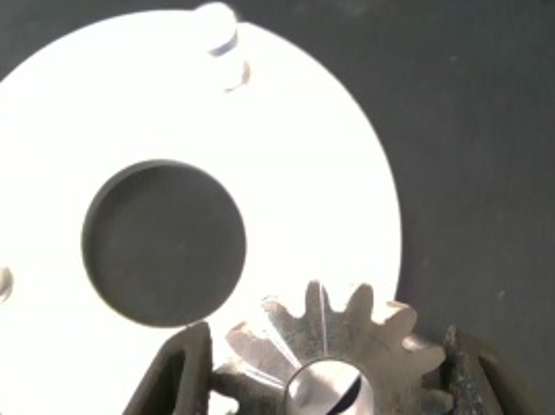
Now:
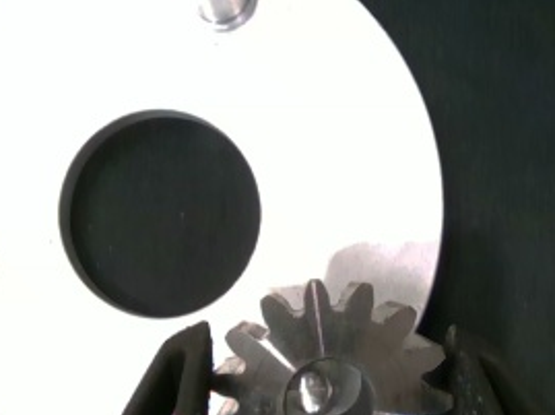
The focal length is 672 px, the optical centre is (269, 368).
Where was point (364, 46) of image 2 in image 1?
[337, 116]
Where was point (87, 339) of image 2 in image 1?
[95, 346]
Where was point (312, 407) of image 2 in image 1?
moved
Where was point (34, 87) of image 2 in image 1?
[63, 135]
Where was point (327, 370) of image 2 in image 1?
moved
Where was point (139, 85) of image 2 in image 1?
[151, 138]
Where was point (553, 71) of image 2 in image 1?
[490, 143]
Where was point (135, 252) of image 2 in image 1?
[139, 275]
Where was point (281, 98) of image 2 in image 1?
[268, 154]
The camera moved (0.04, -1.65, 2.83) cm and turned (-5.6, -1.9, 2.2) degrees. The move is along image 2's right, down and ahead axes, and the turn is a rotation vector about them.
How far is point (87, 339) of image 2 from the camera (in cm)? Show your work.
Match in image 1: (95, 346)
Lens distortion: small
With the camera's turn undone = (95, 346) rotated by (5.6, 1.9, -2.2) degrees = (115, 287)
Parallax in y = 287 - 339 = -52 px
Pixels from centre = 287 - 368 = -81 px
Depth = (focal length * move down - pixels from centre * move ahead) / parallax = (672 * (-1.65) - (-81) * 2.83) / (-52) = (-1108.8 - (-229.23)) / (-52) = -879.57 / (-52) = 16.9 cm
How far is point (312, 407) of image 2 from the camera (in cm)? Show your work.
Match in image 1: it moved, so can't triangulate
Depth: about 11.5 cm
